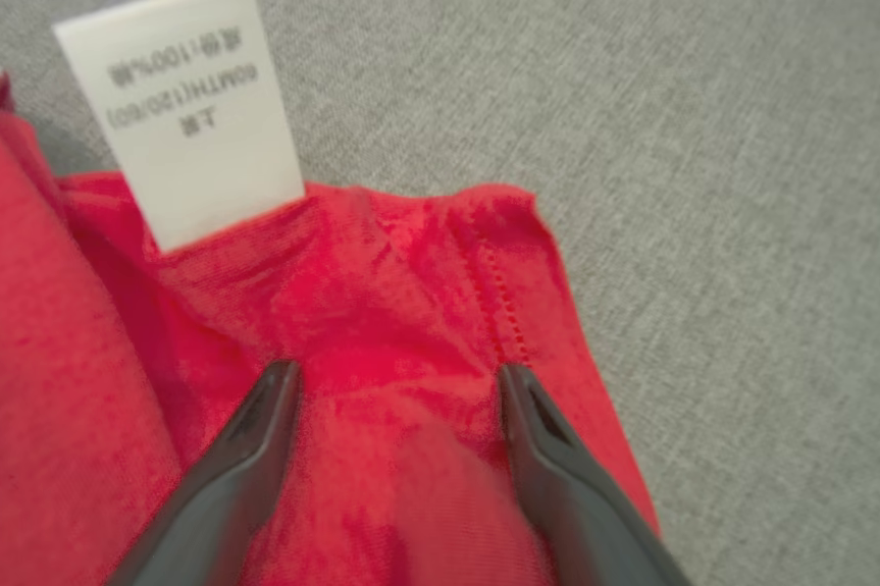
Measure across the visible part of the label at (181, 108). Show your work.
Real size ≈ 2.6 cm
Opposite edges: (107, 140), (274, 70)
Size in the image = √((274 - 107)² + (140 - 70)²) = 181 px
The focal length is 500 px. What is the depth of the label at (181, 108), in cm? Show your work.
Depth = focal length · real size / size in the image = 500 · 2.6 / 181 = 7.2 cm
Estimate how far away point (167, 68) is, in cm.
6.6
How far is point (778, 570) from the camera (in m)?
0.091
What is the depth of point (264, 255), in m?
0.087
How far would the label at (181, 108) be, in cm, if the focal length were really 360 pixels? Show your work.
Depth = focal length · real size / size in the image = 360 · 2.6 / 181 = 5.2 cm
